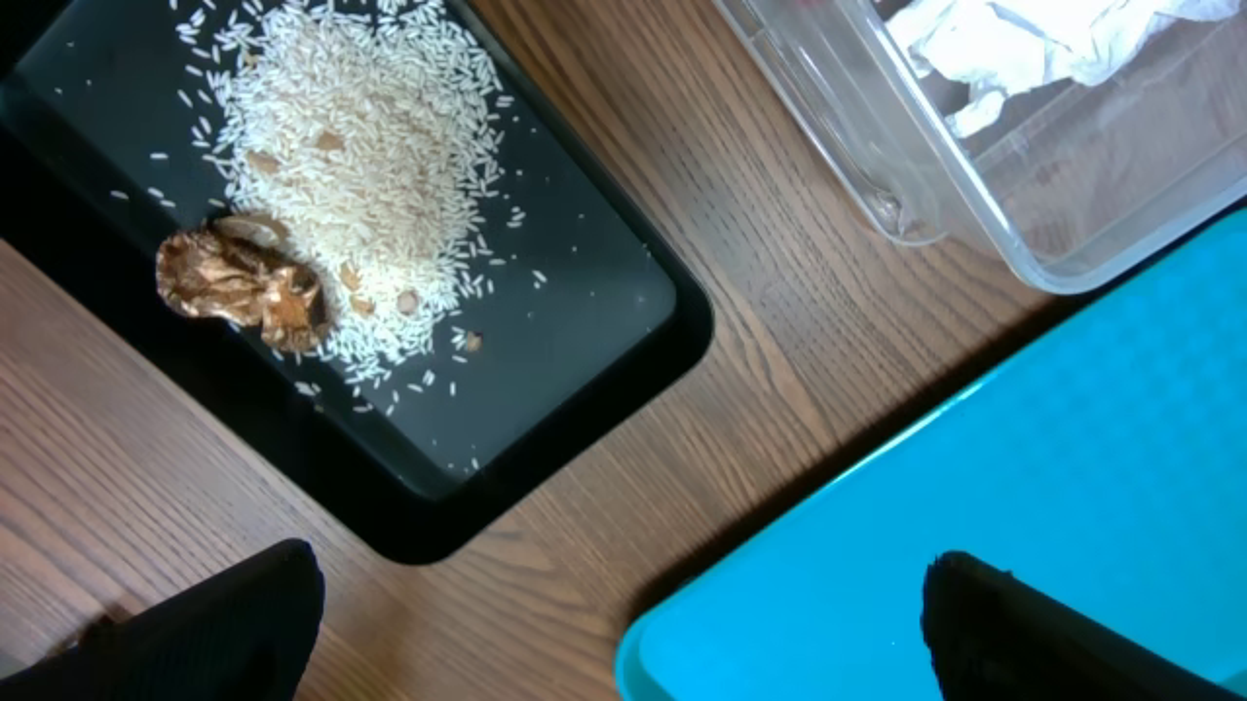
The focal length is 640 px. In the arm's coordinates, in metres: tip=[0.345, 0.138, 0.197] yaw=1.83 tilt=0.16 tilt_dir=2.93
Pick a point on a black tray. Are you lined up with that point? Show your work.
Black tray: pixel (595, 339)
Spot straight below the gripper: (593, 289)
Gap right in the image ≈ 0.000 m
Gap up in the image ≈ -0.024 m
Image right, in the arm's axes = (cos(yaw), sin(yaw)) = (cos(1.83), sin(1.83)) = (-0.256, 0.967)
Image up, in the arm's axes = (-sin(yaw), cos(yaw)) = (-0.967, -0.256)
Move = gap right × image right + gap up × image up = 0.000 × (-0.256, 0.967) + (-0.024) × (-0.967, -0.256) = (0.023, 0.006) m
Goal = tip + move = (0.345, 0.138) + (0.023, 0.006) = (0.368, 0.144) m
Distance to move = √(0.023² + 0.006²) = 0.024 m
Lined up (within 0.02 m)? 0.024 ≥ 0.02, so no
